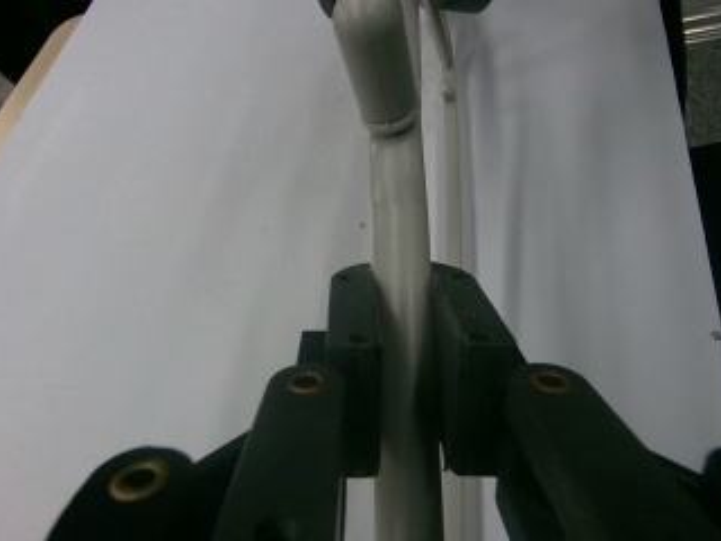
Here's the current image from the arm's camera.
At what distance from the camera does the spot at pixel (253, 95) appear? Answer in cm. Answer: around 32.7 cm
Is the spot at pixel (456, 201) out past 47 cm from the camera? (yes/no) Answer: no
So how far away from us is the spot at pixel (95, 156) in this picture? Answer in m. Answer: around 0.359 m
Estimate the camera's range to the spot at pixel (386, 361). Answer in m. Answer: around 0.094 m
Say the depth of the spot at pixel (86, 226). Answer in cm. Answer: around 32.0 cm
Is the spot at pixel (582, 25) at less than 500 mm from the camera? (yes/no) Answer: yes
